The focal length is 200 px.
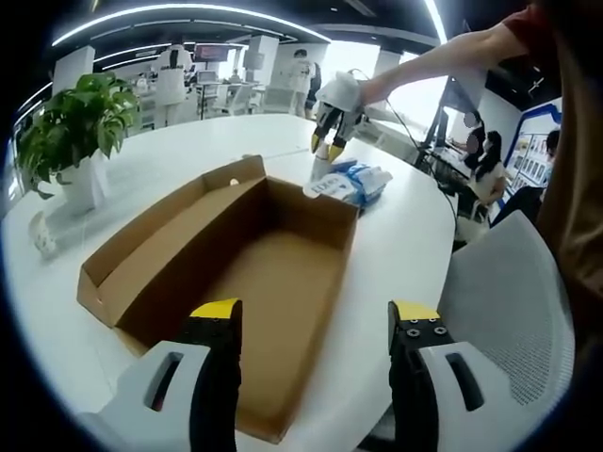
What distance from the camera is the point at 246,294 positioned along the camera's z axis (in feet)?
0.767

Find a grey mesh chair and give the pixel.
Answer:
(509, 282)

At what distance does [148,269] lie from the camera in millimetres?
145

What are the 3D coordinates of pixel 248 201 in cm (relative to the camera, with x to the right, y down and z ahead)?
(-8.7, -2.4, 27.2)

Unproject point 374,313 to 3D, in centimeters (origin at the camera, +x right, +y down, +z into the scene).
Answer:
(9.2, 13.4, 25.2)

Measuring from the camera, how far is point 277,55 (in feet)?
14.142

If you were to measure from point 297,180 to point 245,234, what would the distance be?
0.818 feet

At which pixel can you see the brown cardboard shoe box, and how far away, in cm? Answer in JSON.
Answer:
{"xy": [160, 245], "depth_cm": 19.2}

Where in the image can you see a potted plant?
(71, 118)

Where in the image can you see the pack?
(353,182)

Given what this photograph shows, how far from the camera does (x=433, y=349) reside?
0.056 m

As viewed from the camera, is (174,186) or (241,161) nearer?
(241,161)

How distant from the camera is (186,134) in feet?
2.143

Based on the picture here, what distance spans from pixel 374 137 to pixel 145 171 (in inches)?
166.56

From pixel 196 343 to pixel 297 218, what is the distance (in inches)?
10.53

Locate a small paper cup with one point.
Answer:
[42,235]

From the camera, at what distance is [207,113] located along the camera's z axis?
115.34 inches

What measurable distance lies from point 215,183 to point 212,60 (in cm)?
335.0

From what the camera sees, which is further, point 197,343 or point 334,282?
point 334,282

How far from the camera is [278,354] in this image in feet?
0.597

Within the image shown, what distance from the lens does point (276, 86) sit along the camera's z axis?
272.3 cm

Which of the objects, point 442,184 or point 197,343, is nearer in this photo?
point 197,343
